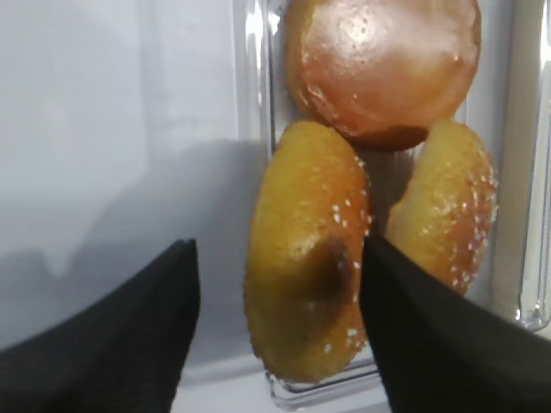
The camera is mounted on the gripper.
- Could you estimate how far the point at column 420, row 283 is from the camera, in cm?
- 9.0 centimeters
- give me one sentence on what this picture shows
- A close-up of three golden-brown bread rolls in a clear plastic tray on a pale surface, with two blurry dark gripper fingers at the bottom.
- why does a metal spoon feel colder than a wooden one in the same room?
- Metal conducts heat away from your hand faster than wood does.
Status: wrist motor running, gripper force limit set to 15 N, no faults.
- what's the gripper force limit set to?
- The gripper force limit is set to 15 N.
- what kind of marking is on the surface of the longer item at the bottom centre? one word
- Specks
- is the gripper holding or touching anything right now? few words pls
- Nothing clearly held yet
